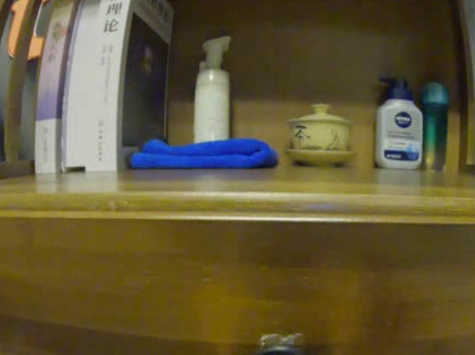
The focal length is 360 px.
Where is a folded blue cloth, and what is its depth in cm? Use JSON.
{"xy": [204, 154], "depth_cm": 32.9}
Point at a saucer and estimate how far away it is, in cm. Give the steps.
Pixel: (320, 159)
Edge pixels: (291, 156), (350, 158)
Size in pixels = √((350 − 291)² + (158 − 156)²) = 59 px
True size ≈ 6.8 cm
Depth = focal length × true size / size in pixels = 360 × 6.8 / 59 = 41.5 cm
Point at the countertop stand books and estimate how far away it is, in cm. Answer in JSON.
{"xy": [102, 74], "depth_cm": 28.9}
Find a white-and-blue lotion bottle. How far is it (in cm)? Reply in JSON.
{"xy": [399, 126], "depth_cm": 42.7}
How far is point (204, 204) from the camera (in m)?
0.13
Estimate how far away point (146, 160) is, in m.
0.32
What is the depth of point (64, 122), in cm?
30.2
